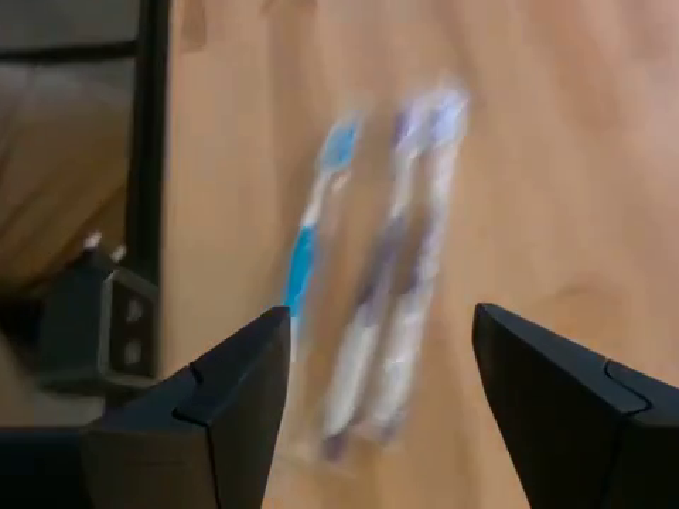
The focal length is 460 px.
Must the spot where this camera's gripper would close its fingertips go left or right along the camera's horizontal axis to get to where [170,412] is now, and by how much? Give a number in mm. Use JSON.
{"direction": "left", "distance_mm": 35}

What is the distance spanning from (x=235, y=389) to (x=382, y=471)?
15.5cm

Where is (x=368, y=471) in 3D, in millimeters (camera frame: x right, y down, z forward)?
(13, 94, 199)

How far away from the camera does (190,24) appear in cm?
29.0

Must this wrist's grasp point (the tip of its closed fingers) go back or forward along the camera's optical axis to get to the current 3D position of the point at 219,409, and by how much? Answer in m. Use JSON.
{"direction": "back", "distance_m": 0.047}

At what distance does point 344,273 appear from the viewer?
9.04 inches

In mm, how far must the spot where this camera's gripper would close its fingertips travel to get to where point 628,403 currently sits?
55

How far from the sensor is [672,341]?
215 mm

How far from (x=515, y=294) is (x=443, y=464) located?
0.09m

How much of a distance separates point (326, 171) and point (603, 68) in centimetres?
18.1

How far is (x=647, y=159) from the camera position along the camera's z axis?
0.25 m

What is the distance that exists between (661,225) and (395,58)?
0.17m

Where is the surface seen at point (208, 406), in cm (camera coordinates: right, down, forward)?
(-1.7, 2.0, 6.2)

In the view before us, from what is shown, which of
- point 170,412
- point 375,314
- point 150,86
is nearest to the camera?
point 170,412

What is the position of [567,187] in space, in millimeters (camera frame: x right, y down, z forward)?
(123, -36, 244)

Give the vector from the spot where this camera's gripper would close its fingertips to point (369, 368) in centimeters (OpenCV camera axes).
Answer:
(0.1, 3.5, 10.3)

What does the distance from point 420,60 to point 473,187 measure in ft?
0.29

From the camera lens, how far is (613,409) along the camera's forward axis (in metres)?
0.06

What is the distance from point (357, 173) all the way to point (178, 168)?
9.8cm

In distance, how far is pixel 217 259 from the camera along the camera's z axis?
0.23 metres

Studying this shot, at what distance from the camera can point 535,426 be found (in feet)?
0.26

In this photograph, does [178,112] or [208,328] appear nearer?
[208,328]

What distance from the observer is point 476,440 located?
0.20 meters

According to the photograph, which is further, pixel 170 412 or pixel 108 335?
pixel 108 335

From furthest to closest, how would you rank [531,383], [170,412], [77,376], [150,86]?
[150,86], [77,376], [531,383], [170,412]

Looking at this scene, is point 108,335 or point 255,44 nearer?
point 108,335

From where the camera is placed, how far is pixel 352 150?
0.25 meters
